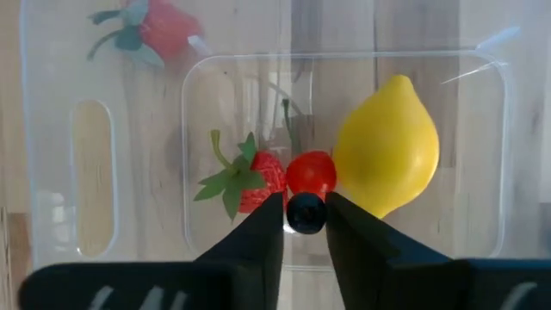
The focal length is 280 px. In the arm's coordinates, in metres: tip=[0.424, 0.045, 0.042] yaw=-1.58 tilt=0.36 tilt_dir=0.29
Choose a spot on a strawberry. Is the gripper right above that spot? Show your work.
Strawberry: pixel (250, 180)
Going straight down, the gripper lands at: (308, 203)
Error right in the image ≈ -0.029 m
Error up in the image ≈ 0.005 m
Image right, in the arm's axes = (cos(yaw), sin(yaw)) = (cos(-1.58), sin(-1.58)) = (-0.009, -1.000)
Image up, in the arm's axes = (-sin(yaw), cos(yaw)) = (1.000, -0.009)
Move = error right × image right + error up × image up = -0.029 × (-0.009, -1.000) + 0.005 × (1.000, -0.009) = (0.005, 0.029) m
New position = tip + move = (0.424, 0.045) + (0.005, 0.029) = (0.429, 0.074) m
Length of the move = √(0.005² + 0.029²) = 0.029 m
Lined up (within 0.02 m)? 0.029 ≥ 0.02, so no
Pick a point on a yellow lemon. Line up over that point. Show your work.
Yellow lemon: pixel (385, 151)
Going straight down, the gripper lands at: (308, 203)
Error right in the image ≈ 0.033 m
Error up in the image ≈ 0.020 m
Image right, in the arm's axes = (cos(yaw), sin(yaw)) = (cos(-1.58), sin(-1.58)) = (-0.009, -1.000)
Image up, in the arm's axes = (-sin(yaw), cos(yaw)) = (1.000, -0.009)
Move = error right × image right + error up × image up = 0.033 × (-0.009, -1.000) + 0.020 × (1.000, -0.009) = (0.020, -0.033) m
New position = tip + move = (0.424, 0.045) + (0.020, -0.033) = (0.444, 0.012) m
Length of the move = √(0.020² + (-0.033)²) = 0.039 m
Lined up before the move (within 0.02 m)? 0.039 ≥ 0.02, so no
